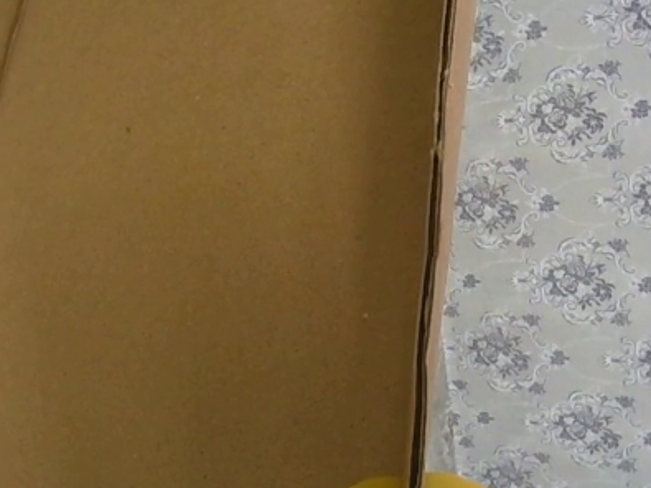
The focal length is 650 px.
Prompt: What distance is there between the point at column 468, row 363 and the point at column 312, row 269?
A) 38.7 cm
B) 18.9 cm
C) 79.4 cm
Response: A) 38.7 cm

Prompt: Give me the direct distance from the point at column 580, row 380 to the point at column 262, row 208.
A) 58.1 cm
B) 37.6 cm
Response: B) 37.6 cm

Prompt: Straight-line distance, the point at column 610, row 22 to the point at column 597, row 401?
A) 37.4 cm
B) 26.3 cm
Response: B) 26.3 cm

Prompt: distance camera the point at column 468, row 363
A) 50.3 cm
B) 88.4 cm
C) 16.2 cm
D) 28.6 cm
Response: A) 50.3 cm

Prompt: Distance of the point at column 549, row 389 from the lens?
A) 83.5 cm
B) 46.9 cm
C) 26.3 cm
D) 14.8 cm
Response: B) 46.9 cm

